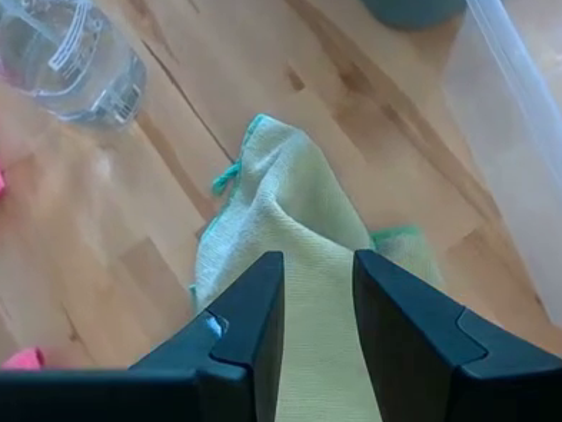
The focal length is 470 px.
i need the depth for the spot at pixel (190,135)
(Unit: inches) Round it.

15 in

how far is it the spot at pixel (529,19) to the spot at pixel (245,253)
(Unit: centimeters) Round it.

30 cm

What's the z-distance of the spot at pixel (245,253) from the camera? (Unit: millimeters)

302 mm

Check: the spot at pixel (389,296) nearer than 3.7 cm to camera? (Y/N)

N

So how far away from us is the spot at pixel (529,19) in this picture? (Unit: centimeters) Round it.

38 cm

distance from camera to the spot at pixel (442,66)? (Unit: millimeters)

377 mm

